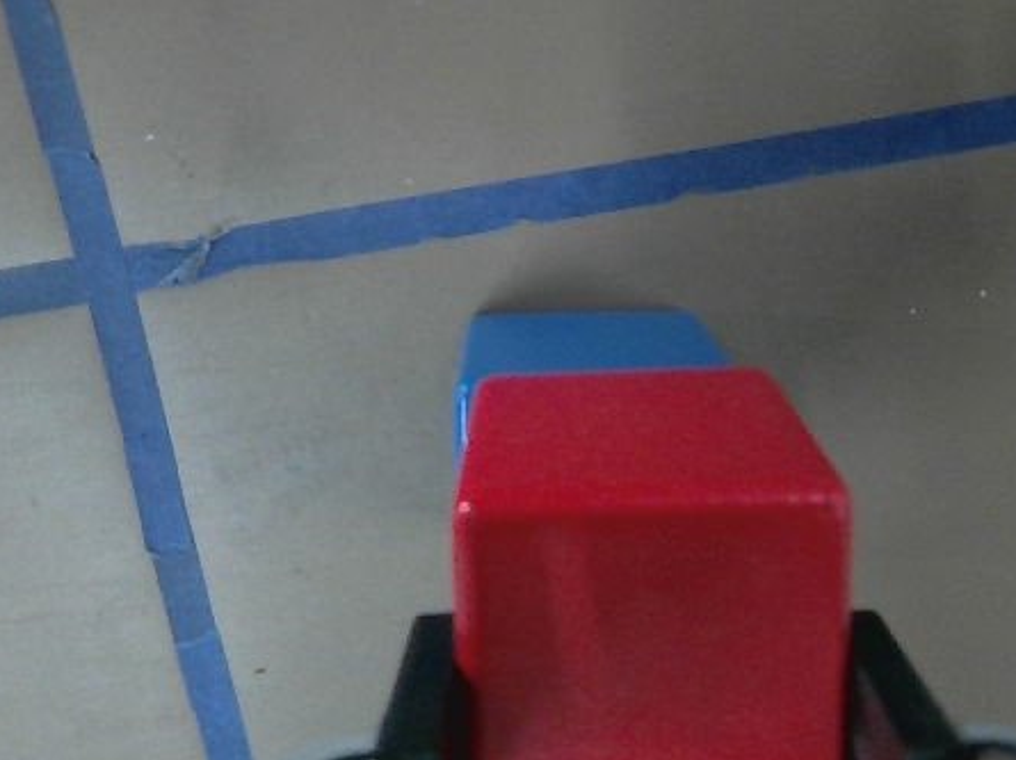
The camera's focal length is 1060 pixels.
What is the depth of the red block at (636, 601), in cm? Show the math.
True size ≈ 5.1 cm
Edge pixels: (457, 601), (848, 601)
Apparent size = 848 − 457 = 391 px
Depth = focal length × true size ÷ apparent size = 1060 × 5.1 ÷ 391 = 13.8 cm
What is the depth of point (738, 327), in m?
0.23
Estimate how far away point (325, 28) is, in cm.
20.9
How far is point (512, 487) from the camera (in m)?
0.14
